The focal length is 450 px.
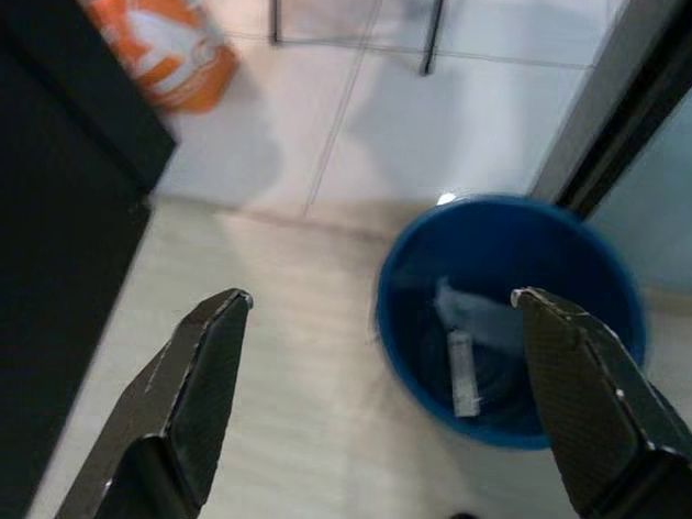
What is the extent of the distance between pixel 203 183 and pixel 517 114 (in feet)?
2.210

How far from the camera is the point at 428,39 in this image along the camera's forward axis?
3.073 ft

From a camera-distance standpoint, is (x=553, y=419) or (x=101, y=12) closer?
(x=553, y=419)

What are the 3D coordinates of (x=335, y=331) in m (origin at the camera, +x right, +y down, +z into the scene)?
(-0.019, 0.130, 0.801)

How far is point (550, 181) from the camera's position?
2.192ft

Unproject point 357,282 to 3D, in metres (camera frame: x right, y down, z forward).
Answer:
(0.022, 0.043, 0.834)

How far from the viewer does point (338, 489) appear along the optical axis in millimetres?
703

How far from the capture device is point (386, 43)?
103.2cm

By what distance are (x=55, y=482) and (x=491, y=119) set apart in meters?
1.055

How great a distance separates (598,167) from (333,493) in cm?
60.0

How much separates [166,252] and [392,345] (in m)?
0.586

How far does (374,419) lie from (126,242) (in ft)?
1.887

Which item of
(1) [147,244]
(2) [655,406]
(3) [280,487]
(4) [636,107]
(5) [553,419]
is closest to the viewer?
(2) [655,406]

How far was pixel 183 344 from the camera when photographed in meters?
0.080

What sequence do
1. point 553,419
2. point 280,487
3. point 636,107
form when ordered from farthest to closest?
point 280,487, point 636,107, point 553,419

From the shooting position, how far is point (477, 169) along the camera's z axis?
889 millimetres

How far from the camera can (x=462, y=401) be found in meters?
0.664

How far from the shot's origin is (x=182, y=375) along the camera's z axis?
0.239ft

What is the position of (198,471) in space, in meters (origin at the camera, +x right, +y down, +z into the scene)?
(-0.025, 0.036, 0.075)

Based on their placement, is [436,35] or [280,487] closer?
[280,487]

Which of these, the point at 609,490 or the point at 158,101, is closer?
the point at 609,490

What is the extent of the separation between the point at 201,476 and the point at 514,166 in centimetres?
90.9

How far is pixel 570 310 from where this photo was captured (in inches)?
3.54
